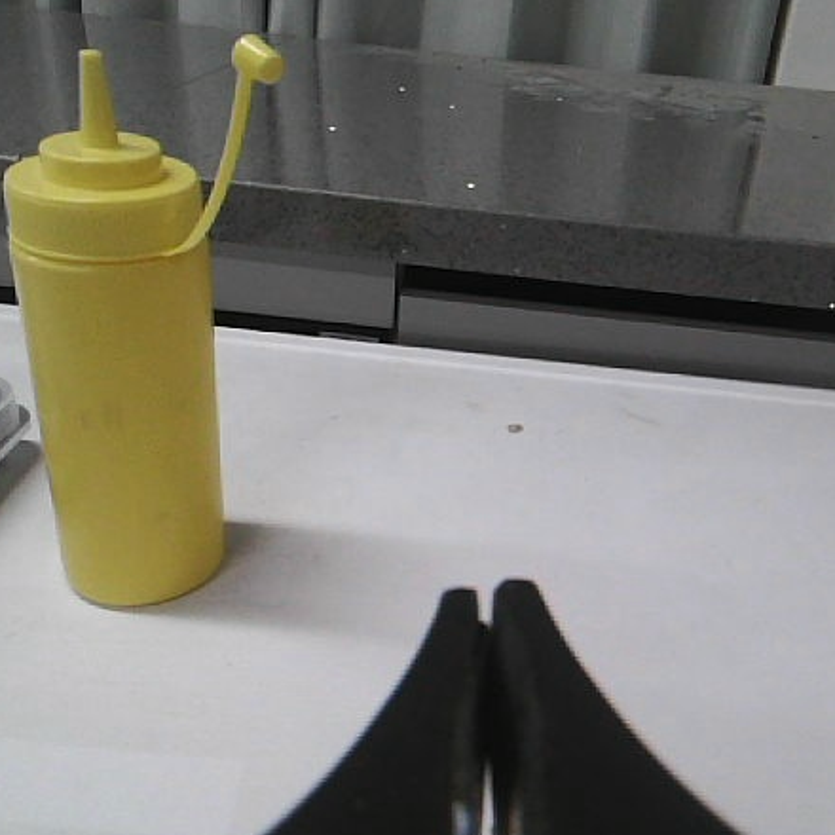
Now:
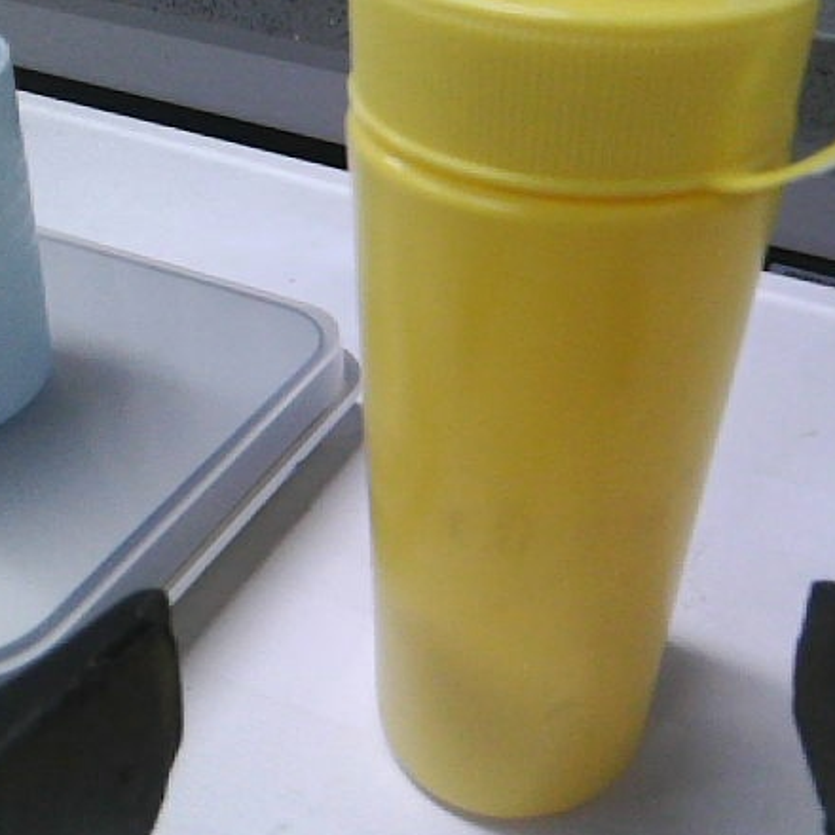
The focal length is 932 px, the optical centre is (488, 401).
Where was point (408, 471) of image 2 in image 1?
[56, 395]
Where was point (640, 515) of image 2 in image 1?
[173, 404]
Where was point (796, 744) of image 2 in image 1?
[309, 551]
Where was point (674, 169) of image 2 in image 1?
[143, 248]
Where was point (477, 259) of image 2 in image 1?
[70, 289]
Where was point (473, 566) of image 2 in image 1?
[96, 440]
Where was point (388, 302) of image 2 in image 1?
[35, 316]
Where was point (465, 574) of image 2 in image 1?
[93, 445]
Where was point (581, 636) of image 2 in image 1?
[160, 475]
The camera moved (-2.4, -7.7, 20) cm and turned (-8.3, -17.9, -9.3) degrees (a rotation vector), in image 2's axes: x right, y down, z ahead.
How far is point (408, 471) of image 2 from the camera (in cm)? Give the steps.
In image 1: (56, 395)
Lens distortion: small
Corrected for the turn = (56, 395) rotated by (8.3, 17.9, 9.3) degrees = (386, 222)
Parallax in y = 222 - 471 = -249 px
Pixels from centre = 222 - 401 = -179 px
Depth = (focal length × move down - pixels from centre × move ahead) / parallax = (932 × (-7.7) - (-179) × 20) / (-249) = (-7176.4 - (-3580)) / (-249) = -3596.4 / (-249) = 14.4 cm
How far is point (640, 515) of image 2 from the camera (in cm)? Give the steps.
In image 1: (173, 404)
Lens distortion: small
Corrected for the turn = (173, 404) rotated by (8.3, 17.9, 9.3) degrees = (487, 245)
Parallax in y = 245 - 515 = -270 px
Pixels from centre = 245 - 401 = -156 px
Depth = (focal length × move down - pixels from centre × move ahead) / parallax = (932 × (-7.7) - (-156) × 20) / (-270) = (-7176.4 - (-3120)) / (-270) = -4056.4 / (-270) = 15.0 cm
